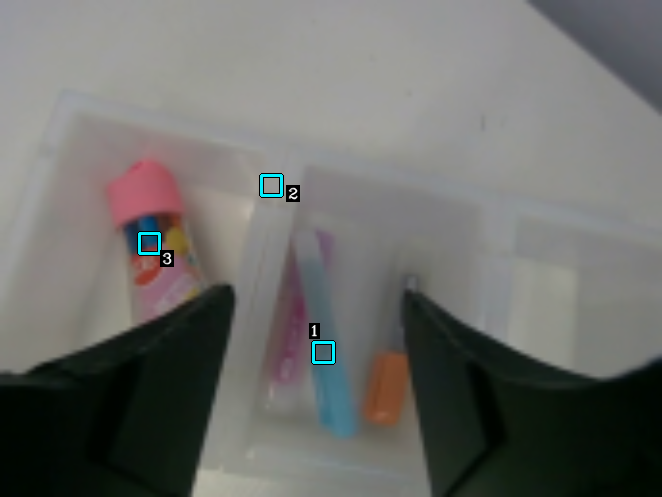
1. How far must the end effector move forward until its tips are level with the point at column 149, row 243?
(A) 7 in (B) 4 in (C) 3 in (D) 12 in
(C) 3 in
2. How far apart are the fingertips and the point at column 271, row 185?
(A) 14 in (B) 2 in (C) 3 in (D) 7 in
(C) 3 in
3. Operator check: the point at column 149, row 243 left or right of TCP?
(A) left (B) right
(A) left
